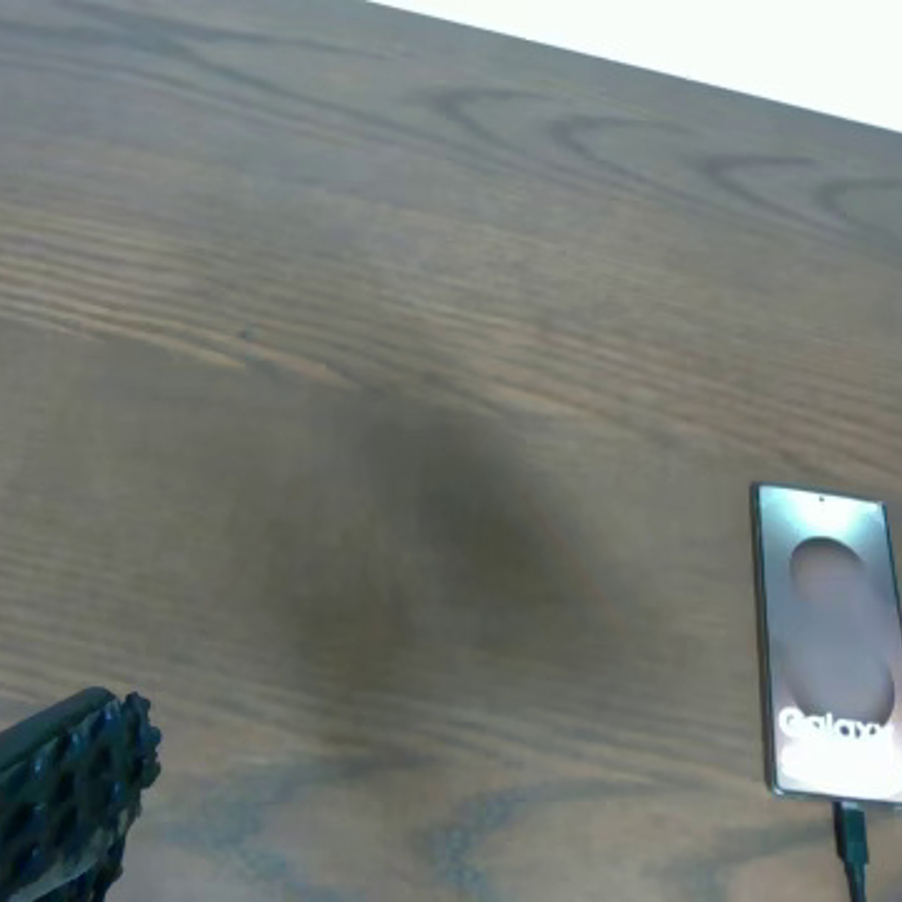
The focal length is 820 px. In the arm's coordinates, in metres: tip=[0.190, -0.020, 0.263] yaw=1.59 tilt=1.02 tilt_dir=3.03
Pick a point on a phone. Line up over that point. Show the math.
Phone: pixel (835, 665)
Where the gripper would land: (385, 886)
Offset right in the image ≈ 0.211 m
Offset up in the image ≈ 0.101 m
Image right, in the arm's axes = (cos(yaw), sin(yaw)) = (cos(1.59), sin(1.59)) = (-0.019, 1.000)
Image up, in the arm's axes = (-sin(yaw), cos(yaw)) = (-1.000, -0.019)
Move = offset right × image right + offset up × image up = 0.211 × (-0.019, 1.000) + 0.101 × (-1.000, -0.019) = (-0.105, 0.209) m
Target = tip + move = (0.190, -0.020) + (-0.105, 0.209) = (0.085, 0.189) m
Length of the move = √((-0.105)² + 0.209²) = 0.234 m
Already lined up (within 0.02 m)? 0.234 ≥ 0.02, so no
